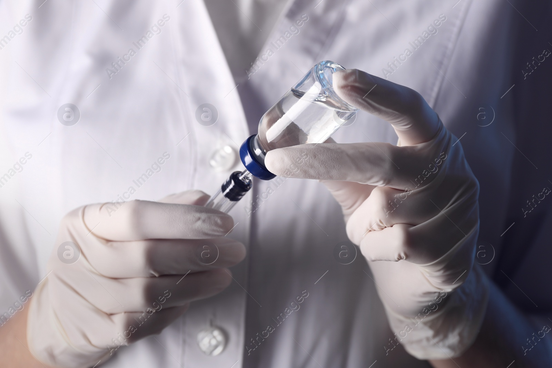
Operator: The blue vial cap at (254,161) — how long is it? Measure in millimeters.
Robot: About 20 mm.
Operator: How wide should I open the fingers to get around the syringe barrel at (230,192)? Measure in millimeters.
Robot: 12 mm
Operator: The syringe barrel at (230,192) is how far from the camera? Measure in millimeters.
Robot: That's 213 mm.
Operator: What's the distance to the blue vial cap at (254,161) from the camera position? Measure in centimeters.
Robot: I'd say 19.6 cm.
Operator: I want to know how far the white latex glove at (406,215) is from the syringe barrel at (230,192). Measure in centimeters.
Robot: That's roughly 8.7 cm.
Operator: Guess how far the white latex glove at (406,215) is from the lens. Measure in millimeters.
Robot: Depth: 210 mm.
